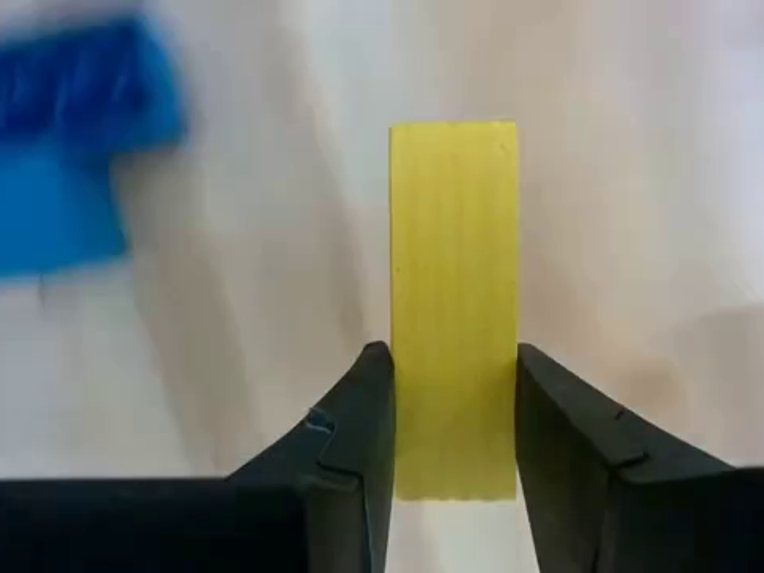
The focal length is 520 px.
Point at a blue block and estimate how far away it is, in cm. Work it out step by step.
Location: (29, 105)
Endpoints: (30, 40), (76, 263)
Size in pixels = sqrt((76 - 30)^2 + (263 - 40)^2) = 228 px
Actual size: about 5.5 cm
Distance from the camera = focal length * actual size / size in pixels = 520 * 5.5 / 228 = 12.5 cm
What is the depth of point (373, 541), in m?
0.071
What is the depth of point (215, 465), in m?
0.157
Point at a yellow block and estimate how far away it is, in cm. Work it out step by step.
Location: (454, 212)
Endpoints: (454, 123), (454, 497)
Size in pixels = 497 - 123 = 374 px
Actual size: about 6.9 cm
Distance from the camera = focal length * actual size / size in pixels = 520 * 6.9 / 374 = 9.6 cm
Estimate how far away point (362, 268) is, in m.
0.155
